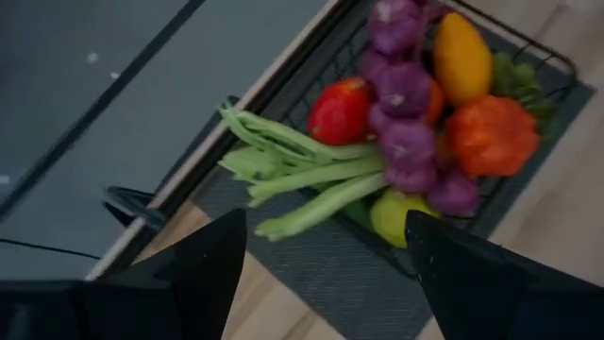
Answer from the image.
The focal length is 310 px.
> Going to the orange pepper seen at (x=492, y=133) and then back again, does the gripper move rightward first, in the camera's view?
yes
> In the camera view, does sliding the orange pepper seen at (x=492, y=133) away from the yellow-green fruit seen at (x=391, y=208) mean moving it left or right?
right
